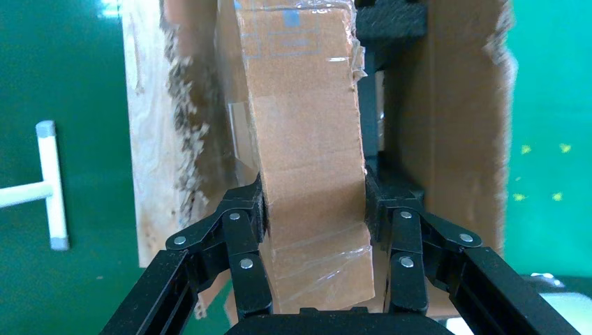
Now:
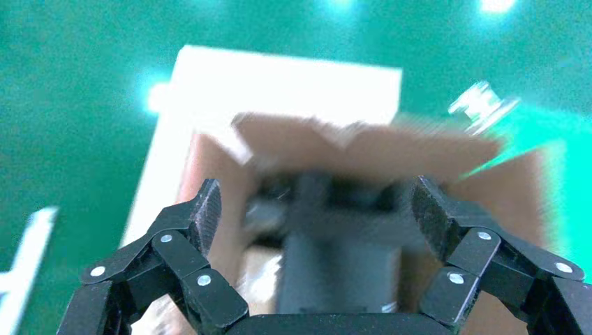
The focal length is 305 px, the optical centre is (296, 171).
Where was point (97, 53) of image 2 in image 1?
out of view
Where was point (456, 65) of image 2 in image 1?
out of view
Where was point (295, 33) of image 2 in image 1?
out of view
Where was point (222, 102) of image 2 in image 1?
out of view
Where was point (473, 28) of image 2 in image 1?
out of view
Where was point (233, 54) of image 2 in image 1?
out of view
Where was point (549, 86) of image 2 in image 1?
out of view
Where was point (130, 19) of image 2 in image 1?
out of view
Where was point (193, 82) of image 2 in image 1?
out of view
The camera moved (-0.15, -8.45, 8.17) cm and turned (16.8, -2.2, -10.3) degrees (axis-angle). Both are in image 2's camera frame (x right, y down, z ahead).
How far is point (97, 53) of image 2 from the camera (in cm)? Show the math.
Match in image 1: out of view, so can't triangulate
Depth ≈ 47.9 cm
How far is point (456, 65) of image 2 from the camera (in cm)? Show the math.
Match in image 1: out of view, so can't triangulate
Depth ≈ 42.3 cm
